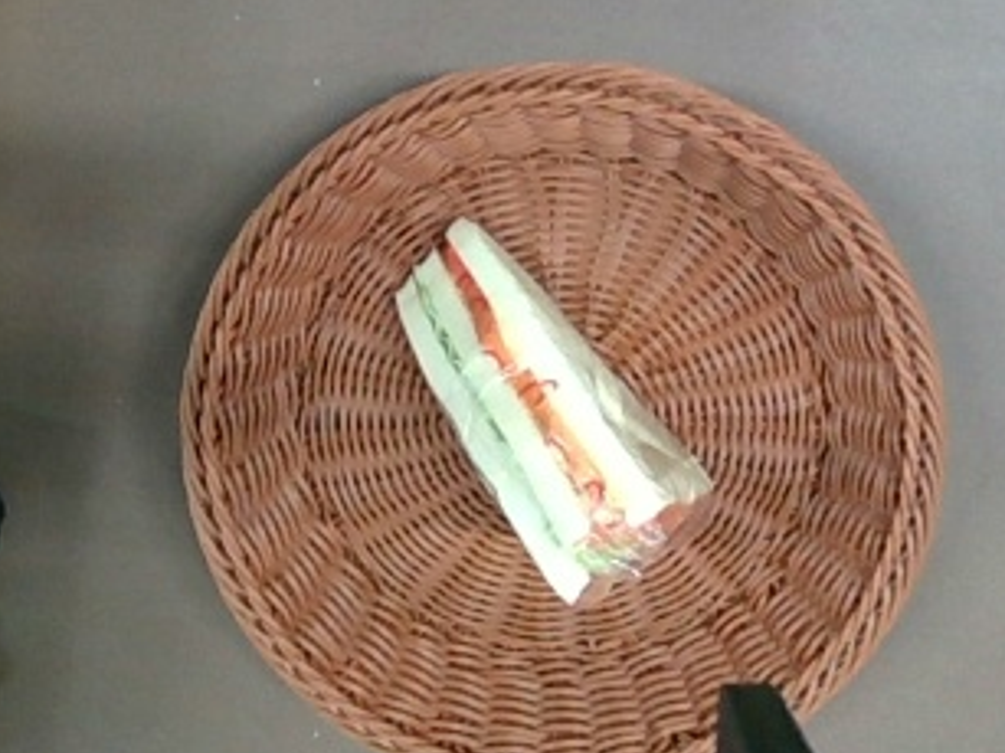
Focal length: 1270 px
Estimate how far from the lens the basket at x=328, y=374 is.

approximately 53.0cm

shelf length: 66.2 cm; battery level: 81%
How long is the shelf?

66.2 cm

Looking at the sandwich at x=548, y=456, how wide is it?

approximately 5.6cm

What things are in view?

wrapped sandwich, wicker basket, grey surface, black gripper tip

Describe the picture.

A wrapped sandwich lies in a round brown wicker basket on a grey surface, with a dark gripper tip at the bottom edge.

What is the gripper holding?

The gripper doesn't appear to be holding anything.

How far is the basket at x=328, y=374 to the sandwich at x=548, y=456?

approximately 13.0cm

